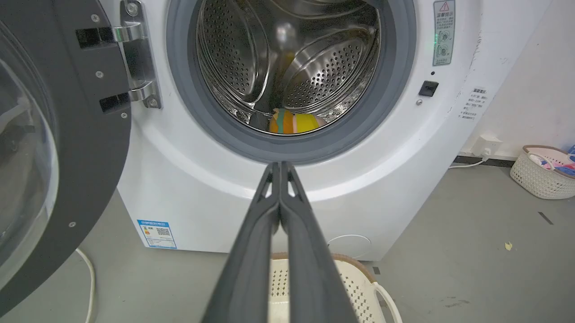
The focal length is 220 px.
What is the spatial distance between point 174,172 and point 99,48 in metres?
0.219

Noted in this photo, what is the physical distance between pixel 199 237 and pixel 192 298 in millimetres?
133

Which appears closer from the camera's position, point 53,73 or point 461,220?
point 53,73

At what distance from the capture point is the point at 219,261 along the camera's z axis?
0.560 metres

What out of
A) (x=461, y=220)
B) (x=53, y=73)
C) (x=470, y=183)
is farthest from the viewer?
(x=470, y=183)

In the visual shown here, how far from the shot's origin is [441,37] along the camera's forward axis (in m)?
0.282

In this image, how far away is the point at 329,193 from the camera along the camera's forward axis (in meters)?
0.432

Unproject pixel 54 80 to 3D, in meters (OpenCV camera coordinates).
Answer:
(-0.228, -0.074, 0.208)

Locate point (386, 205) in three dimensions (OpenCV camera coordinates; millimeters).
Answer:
(206, 102, 443)

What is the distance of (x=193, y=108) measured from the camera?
0.341 metres

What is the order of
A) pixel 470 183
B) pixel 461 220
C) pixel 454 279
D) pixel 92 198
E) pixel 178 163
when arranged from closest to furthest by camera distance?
pixel 92 198 < pixel 178 163 < pixel 454 279 < pixel 461 220 < pixel 470 183

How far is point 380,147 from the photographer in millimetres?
383

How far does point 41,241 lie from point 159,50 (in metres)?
0.274

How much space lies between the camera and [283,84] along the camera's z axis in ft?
2.324

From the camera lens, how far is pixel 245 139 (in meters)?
0.402

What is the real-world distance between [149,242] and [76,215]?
296 millimetres

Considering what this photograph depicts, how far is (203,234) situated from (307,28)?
606 mm

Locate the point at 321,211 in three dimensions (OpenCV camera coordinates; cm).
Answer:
(7.7, 11.6, 45.2)

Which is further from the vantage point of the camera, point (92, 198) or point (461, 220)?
point (461, 220)

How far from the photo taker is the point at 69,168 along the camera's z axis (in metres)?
0.245

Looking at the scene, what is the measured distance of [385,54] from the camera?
324mm

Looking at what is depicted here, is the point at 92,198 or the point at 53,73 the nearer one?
the point at 53,73

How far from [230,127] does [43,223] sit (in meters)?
0.273
